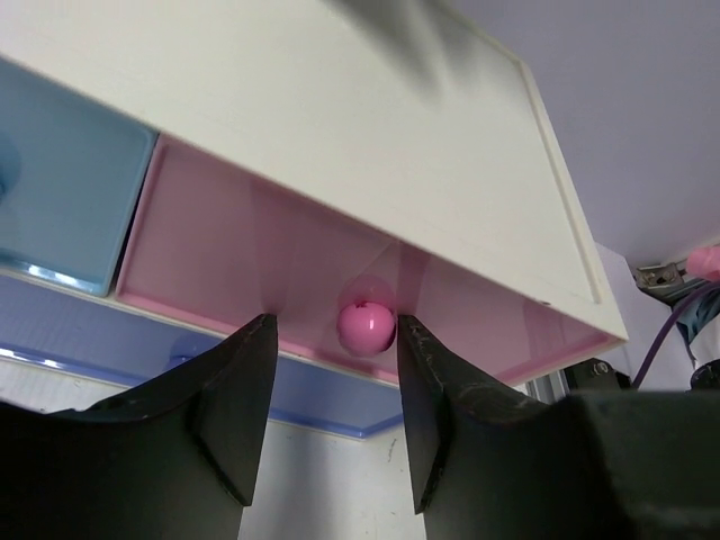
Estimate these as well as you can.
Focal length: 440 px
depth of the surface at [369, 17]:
6.4in
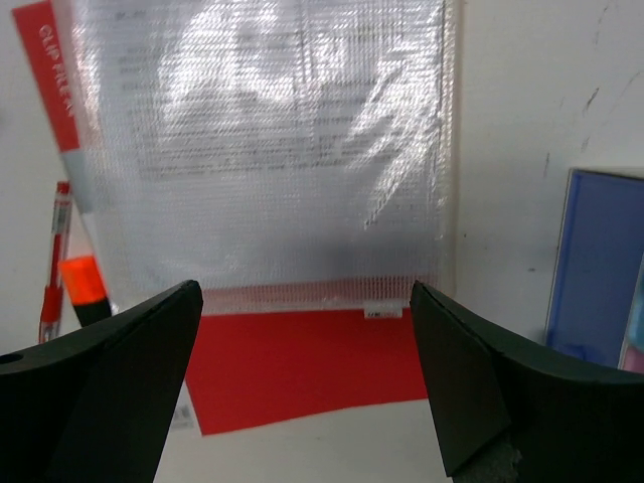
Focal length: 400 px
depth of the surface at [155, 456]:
4.3in
